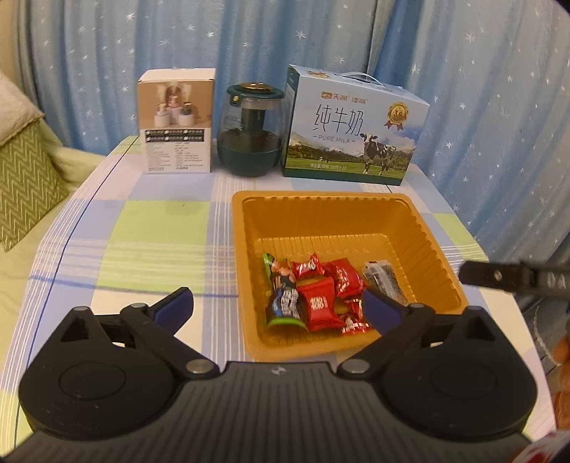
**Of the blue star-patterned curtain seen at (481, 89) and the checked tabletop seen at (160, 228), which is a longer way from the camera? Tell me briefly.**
Probably the blue star-patterned curtain.

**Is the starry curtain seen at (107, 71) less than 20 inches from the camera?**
no

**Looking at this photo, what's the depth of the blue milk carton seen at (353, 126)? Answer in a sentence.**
The blue milk carton seen at (353, 126) sits about 18.0 inches away.

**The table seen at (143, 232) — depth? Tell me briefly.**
14.1 inches from the camera.

